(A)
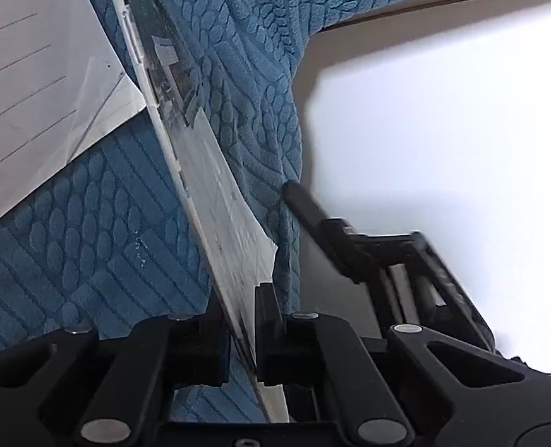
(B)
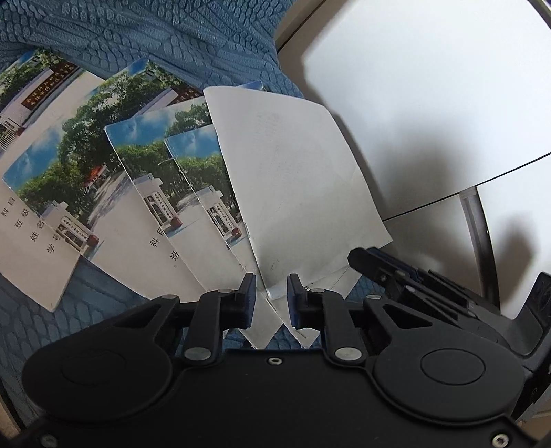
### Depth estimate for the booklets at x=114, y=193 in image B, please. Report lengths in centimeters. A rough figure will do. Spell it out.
fifteen centimetres

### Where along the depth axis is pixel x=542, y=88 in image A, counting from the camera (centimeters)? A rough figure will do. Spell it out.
thirty-eight centimetres

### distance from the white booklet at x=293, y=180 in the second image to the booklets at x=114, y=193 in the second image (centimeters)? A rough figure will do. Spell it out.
fifteen centimetres

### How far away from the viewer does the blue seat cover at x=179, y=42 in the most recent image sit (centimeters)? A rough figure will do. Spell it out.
twenty-two centimetres

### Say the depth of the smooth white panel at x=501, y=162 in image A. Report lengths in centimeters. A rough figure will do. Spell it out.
forty centimetres

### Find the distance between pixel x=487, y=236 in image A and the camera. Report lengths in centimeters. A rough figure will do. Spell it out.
forty centimetres

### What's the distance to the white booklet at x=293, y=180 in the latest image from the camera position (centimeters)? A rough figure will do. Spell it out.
twenty-four centimetres

